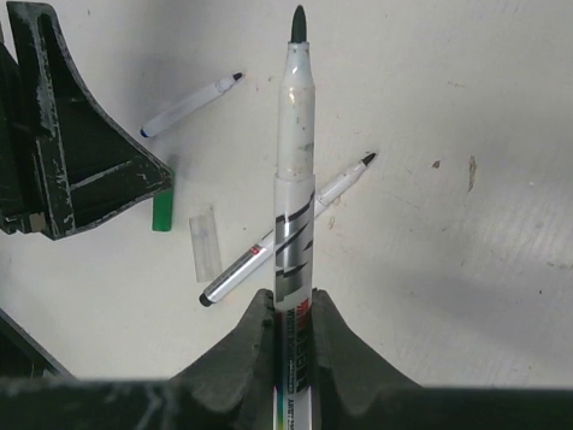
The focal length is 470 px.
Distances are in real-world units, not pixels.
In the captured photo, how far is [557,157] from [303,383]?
140 millimetres

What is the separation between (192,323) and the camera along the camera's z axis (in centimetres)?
29.4

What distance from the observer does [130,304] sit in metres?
0.328

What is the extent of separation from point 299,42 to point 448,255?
5.50 inches

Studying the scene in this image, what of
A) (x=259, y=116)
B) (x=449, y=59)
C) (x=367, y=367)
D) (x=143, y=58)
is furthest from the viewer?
(x=143, y=58)

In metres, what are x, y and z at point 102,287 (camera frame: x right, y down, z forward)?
(-0.136, 0.054, 0.348)

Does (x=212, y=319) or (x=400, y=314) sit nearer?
(x=400, y=314)

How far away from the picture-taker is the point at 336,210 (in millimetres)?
241

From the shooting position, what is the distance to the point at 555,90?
0.188 metres

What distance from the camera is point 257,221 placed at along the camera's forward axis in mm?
270

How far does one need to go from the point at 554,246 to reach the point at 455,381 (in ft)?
0.235

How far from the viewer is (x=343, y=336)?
0.101 m

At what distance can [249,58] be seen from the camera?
28.0 centimetres

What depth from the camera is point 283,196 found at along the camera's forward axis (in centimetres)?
11.0

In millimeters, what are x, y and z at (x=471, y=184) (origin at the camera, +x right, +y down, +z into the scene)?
(81, -13, 204)

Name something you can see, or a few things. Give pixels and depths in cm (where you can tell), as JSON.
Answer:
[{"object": "white pen", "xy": [296, 158], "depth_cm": 10.6}, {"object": "clear cap", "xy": [205, 240]}]

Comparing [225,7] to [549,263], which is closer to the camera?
[549,263]

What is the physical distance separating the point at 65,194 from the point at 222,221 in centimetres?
9.3
